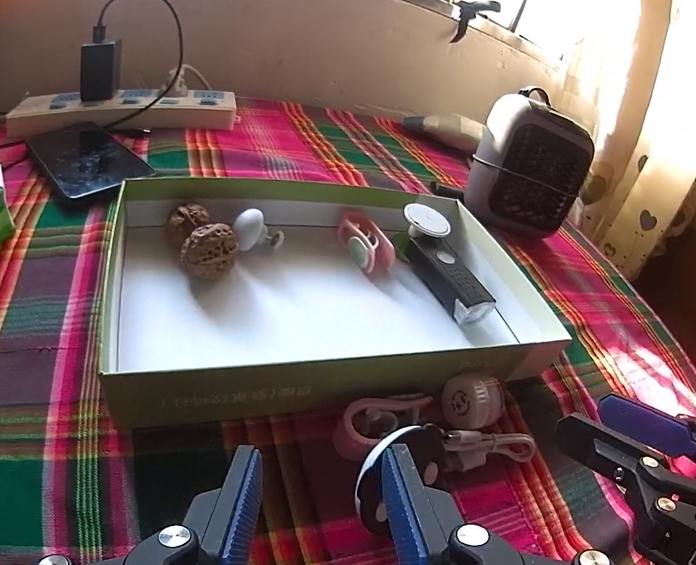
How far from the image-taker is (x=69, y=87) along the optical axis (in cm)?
42.2

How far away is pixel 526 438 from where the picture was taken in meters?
0.182

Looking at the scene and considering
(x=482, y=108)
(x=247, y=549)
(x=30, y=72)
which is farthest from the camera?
(x=482, y=108)

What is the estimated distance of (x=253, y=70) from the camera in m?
0.517

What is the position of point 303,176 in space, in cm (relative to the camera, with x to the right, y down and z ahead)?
(-3.7, -9.1, 34.5)

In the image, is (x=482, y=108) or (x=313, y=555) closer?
(x=313, y=555)

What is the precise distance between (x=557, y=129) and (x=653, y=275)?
83.5 cm

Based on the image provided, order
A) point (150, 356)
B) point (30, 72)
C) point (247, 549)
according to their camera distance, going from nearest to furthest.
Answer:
1. point (247, 549)
2. point (150, 356)
3. point (30, 72)

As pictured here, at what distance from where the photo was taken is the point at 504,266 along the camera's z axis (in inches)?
10.54

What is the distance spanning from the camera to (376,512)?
13.0 centimetres

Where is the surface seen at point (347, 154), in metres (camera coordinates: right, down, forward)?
(0.001, -0.138, 0.428)

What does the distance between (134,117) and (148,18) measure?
19.9 centimetres

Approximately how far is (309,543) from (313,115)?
0.499 meters

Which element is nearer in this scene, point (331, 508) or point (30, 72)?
point (331, 508)

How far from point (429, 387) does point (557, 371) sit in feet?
0.371

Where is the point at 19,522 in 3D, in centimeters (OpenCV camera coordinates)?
(-11.8, 8.0, 9.4)

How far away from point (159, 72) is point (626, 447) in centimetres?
60.6

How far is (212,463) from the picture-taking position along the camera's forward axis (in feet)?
0.460

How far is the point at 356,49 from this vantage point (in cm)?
54.1

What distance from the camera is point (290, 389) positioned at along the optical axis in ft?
0.500

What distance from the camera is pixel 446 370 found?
18.4 cm

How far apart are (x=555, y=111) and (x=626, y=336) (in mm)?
214

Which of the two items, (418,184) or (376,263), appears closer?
(376,263)
